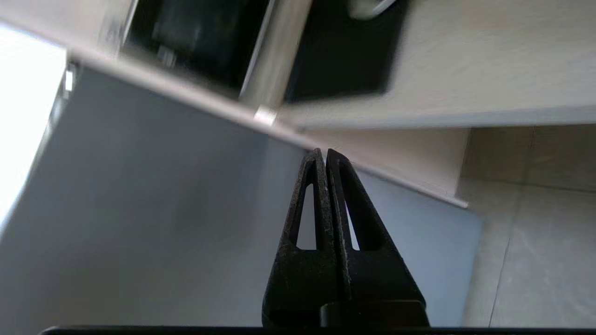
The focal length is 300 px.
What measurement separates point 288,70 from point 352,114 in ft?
0.860

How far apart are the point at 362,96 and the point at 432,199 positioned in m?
0.489

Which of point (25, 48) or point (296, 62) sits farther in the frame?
point (296, 62)

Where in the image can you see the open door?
[140, 209]

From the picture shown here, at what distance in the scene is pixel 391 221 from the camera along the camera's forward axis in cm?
71.6

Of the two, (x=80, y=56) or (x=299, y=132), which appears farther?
(x=299, y=132)

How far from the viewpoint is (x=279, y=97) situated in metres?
0.659

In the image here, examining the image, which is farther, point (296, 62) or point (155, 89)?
point (296, 62)

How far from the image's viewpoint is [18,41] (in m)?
0.336

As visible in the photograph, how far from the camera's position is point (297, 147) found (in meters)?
0.559

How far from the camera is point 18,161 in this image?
34.0 cm

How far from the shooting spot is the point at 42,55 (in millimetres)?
346

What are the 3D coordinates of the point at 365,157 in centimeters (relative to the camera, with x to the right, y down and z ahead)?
(16.1, -2.5, 73.5)

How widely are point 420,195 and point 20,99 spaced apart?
78.3cm

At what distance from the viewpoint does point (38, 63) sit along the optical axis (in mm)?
345

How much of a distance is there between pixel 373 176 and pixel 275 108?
0.268m

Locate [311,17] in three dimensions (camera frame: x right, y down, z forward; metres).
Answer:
(0.026, -0.322, 0.647)

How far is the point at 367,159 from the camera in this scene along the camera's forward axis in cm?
73.9
